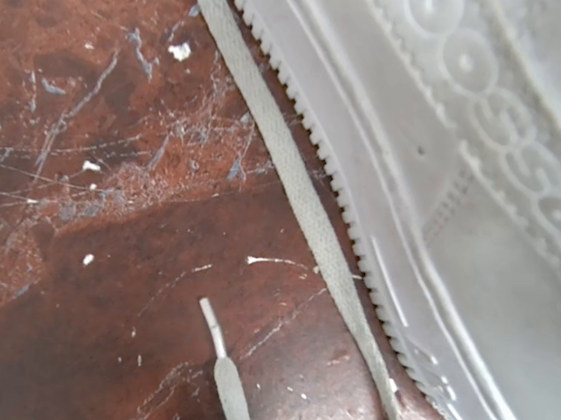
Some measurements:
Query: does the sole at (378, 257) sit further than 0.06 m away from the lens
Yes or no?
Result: Yes.
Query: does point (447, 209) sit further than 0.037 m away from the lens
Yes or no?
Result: Yes.
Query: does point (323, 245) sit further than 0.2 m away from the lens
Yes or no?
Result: No.
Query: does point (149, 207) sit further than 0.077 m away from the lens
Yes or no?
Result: Yes.
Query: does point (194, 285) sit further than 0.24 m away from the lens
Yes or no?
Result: No.
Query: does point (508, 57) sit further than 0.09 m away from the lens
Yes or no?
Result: No.
